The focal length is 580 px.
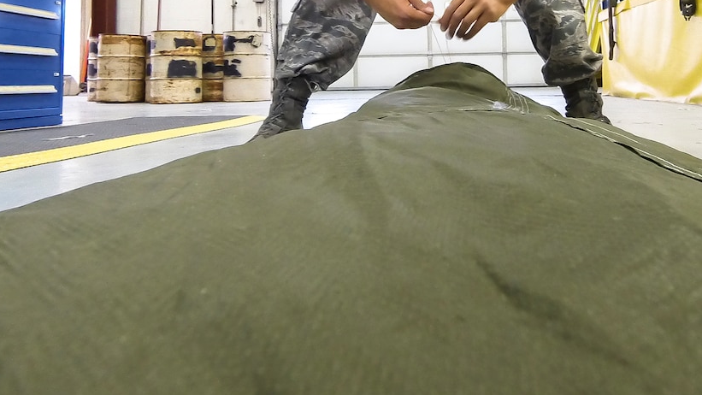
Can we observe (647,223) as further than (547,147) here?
No

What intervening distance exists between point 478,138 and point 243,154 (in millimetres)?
319

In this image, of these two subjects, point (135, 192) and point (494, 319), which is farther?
point (135, 192)

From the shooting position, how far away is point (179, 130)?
3131mm

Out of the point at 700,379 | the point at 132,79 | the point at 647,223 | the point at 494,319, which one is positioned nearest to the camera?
the point at 700,379

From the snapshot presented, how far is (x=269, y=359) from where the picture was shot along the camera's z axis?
377 mm

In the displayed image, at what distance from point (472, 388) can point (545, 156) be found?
42 centimetres

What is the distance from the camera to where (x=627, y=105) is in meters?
3.94

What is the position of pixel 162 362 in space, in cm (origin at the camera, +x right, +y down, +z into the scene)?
(-10, 9, 38)

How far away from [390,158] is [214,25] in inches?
318

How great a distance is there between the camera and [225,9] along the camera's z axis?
322 inches

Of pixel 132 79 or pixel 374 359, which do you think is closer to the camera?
pixel 374 359

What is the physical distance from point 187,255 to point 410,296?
7.2 inches

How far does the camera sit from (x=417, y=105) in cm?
112

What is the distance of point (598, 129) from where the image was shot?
36.7 inches

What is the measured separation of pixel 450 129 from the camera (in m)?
0.87

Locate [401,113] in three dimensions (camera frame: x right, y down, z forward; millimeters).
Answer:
(109, -161, 1060)

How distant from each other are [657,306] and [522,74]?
7.67 meters

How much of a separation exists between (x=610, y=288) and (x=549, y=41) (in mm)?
1704

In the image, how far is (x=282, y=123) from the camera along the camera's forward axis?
76.9 inches

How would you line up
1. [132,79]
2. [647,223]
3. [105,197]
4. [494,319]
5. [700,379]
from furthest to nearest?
[132,79] > [105,197] > [647,223] > [494,319] > [700,379]

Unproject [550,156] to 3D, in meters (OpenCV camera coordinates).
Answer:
(0.26, -0.05, 0.68)

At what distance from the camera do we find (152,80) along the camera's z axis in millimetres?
6391
